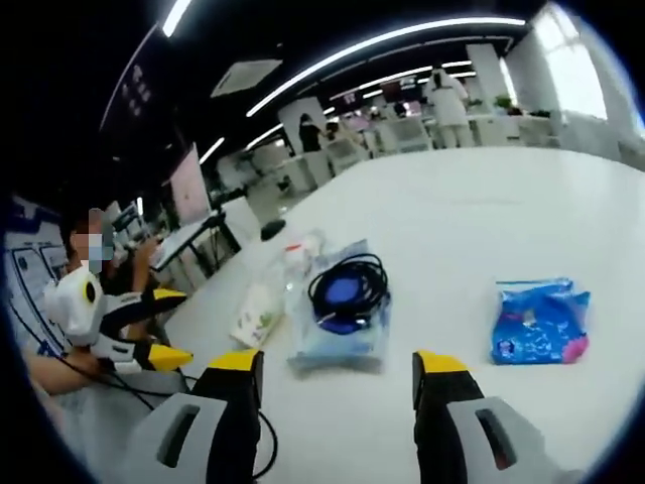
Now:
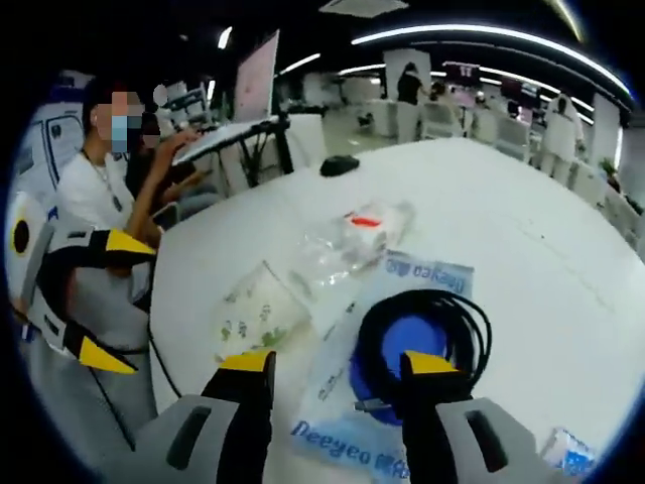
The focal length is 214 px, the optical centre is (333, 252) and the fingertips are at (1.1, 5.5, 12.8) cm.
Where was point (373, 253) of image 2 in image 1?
[306, 265]
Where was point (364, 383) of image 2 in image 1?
[324, 321]
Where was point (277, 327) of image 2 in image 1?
[266, 311]
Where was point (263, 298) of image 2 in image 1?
[255, 298]
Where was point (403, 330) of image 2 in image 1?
[335, 288]
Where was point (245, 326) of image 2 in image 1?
[249, 314]
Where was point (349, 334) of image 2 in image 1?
[306, 304]
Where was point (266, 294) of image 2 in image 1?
[256, 296]
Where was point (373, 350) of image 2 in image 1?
[322, 305]
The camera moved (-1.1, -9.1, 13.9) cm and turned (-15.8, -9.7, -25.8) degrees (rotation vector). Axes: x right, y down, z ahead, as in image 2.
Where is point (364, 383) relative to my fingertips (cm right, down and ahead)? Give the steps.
In image 1: (324, 321)
Lens distortion: too large to triangulate
Depth ≈ 14.0 cm
Right of the camera ≈ 2.3 cm
Down from the camera ≈ 10.0 cm
Offset = (right, down, depth) - fingertips = (2.3, 10.0, 14.0) - (1.1, 5.5, 12.8) = (1.2, 4.5, 1.2) cm
Is that point where the fingertips would close? no
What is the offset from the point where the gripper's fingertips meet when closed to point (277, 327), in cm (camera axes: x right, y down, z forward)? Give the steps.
In image 1: (266, 311)
Lens distortion: small
Without the rotation = (266, 311) rotated by (15.8, 9.7, 25.8) degrees = (299, 226)
Parallax in y = 226 - 327 = -101 px
Pixels from centre = 226 - 252 = -26 px
Depth = (focal length · move down - pixels from centre · move ahead) / parallax = (214 · (-9.1) - (-26) · 13.9) / (-101) = (-1947.4 - (-361.4)) / (-101) = -1586 / (-101) = 15.7 cm
Right of the camera ≈ -4.4 cm
Down from the camera ≈ 5.9 cm
Offset = (right, down, depth) - fingertips = (-4.4, 5.9, 15.7) - (1.1, 5.5, 12.8) = (-5.5, 0.4, 2.9) cm
Is that point where the fingertips would close? no
